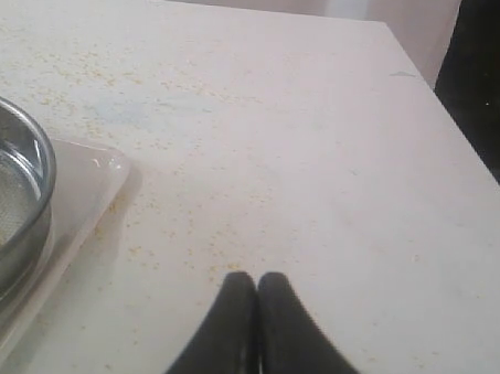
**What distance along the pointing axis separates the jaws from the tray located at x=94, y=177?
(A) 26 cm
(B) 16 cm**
A

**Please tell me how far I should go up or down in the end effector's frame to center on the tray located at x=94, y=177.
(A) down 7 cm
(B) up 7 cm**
A

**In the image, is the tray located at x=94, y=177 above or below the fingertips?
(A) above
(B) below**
A

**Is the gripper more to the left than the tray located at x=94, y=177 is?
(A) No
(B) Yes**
A

